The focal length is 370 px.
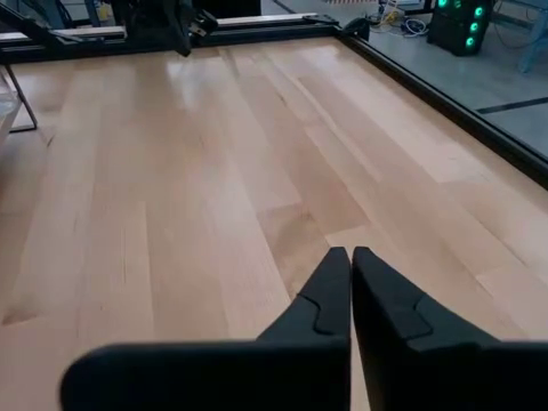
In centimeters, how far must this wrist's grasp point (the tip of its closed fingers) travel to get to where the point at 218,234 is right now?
22.0

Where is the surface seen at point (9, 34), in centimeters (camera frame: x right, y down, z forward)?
(-45.4, -29.5, 67.9)

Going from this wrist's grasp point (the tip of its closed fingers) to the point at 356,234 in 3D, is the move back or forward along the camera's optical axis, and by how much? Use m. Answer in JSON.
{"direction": "forward", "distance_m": 0.204}

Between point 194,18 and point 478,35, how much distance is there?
131.92 inches

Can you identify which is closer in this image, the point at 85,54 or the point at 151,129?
the point at 151,129

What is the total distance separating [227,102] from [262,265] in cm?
29.9

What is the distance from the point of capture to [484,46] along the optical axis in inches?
130.41

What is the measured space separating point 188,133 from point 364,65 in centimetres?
34.2

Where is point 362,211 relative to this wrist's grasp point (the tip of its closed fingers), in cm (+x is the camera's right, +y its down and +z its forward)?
(6.1, -1.2, 22.6)

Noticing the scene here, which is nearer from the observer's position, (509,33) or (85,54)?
(85,54)

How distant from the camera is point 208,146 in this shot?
1.394 ft

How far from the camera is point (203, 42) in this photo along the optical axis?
703 mm

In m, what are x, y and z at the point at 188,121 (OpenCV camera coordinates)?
(-0.104, -0.105, 0.472)

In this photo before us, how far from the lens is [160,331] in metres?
0.249

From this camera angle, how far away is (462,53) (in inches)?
122.22

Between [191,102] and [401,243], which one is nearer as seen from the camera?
[401,243]

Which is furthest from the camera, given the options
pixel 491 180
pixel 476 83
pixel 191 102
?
pixel 476 83

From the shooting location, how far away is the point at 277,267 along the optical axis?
286mm

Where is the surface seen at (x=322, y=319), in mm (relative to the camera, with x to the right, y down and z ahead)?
(9, 20, 65)

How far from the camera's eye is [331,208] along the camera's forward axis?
0.338 metres

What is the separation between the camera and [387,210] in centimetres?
33.4

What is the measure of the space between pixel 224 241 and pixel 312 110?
258mm

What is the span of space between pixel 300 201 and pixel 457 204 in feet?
0.488

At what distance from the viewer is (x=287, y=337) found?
5.9 cm

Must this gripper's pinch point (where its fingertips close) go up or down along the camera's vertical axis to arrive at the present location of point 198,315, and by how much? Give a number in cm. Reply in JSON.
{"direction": "down", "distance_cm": 5.7}

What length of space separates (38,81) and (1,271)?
40.4cm

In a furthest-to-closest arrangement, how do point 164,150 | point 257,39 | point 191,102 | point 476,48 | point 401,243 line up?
point 476,48, point 257,39, point 191,102, point 164,150, point 401,243
